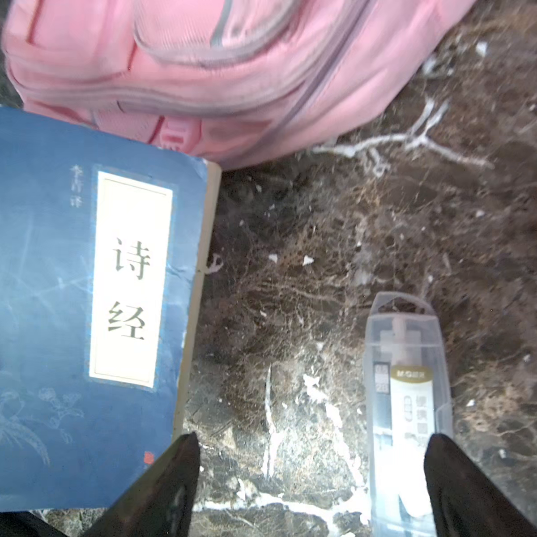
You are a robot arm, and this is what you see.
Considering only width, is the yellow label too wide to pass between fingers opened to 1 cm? Yep
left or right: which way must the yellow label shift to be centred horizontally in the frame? right
